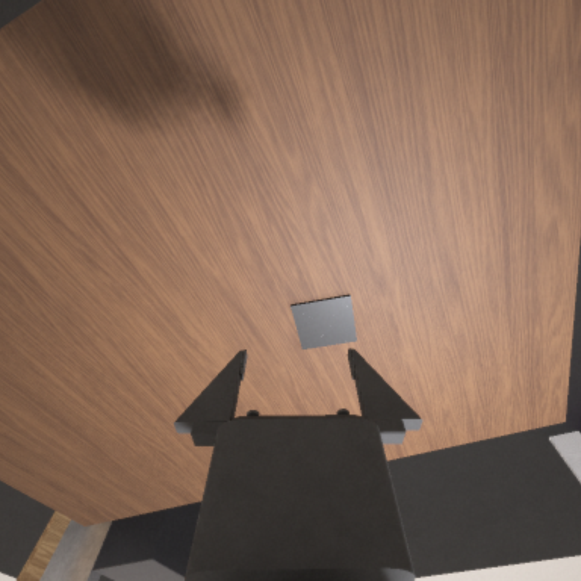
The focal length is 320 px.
- What's the distance to the point at [136, 254] from the camera position?
A. 0.07m B. 0.20m C. 0.12m D. 0.34m
- D
- For the tile, what's the left/right correction for the gripper?
A. 0.03m left B. 0.03m right
- B
- How much approach distance remains between the fingertips and the tile?
A. 0.11m B. 0.18m C. 0.05m D. 0.07m
- B
- quick check: the point at [9, 40] left or right of the tool tip
A. right B. left
- B
- Gripper needs to go left or right to reach the point at [136, 254]?
A. right B. left
- B
- From this vantage point, how far off is the point at [9, 40]?
A. 0.16m B. 0.52m C. 0.24m D. 0.35m
- C
